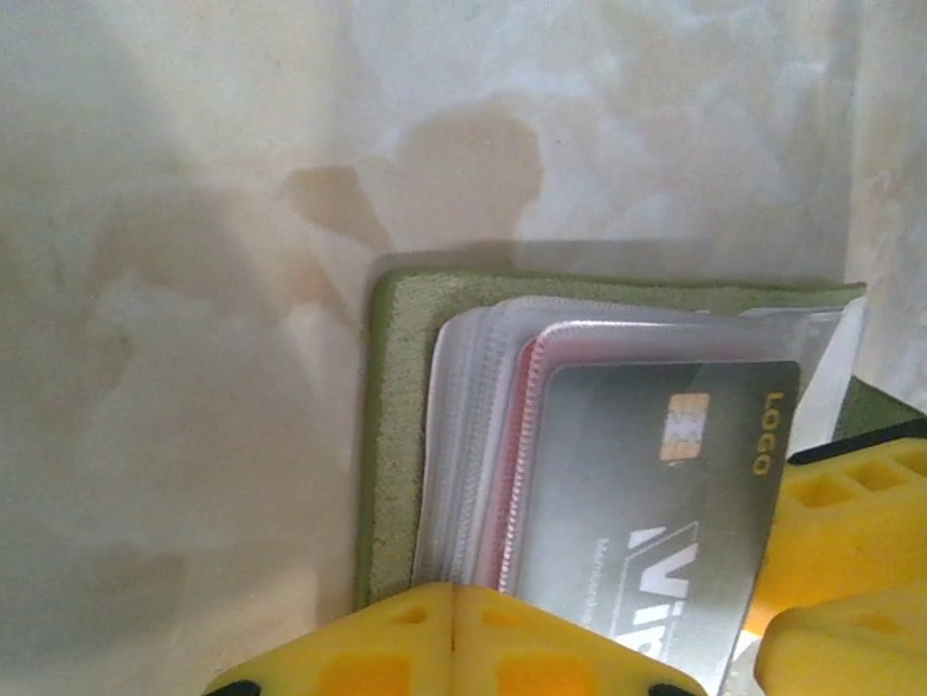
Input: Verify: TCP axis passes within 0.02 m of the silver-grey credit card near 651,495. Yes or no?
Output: no
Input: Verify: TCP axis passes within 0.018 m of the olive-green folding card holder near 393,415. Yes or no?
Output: no
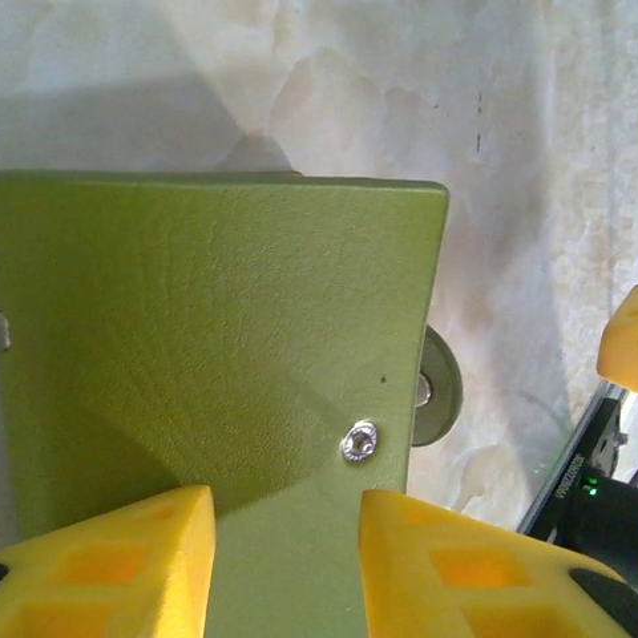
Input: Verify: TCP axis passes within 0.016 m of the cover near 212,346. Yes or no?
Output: no
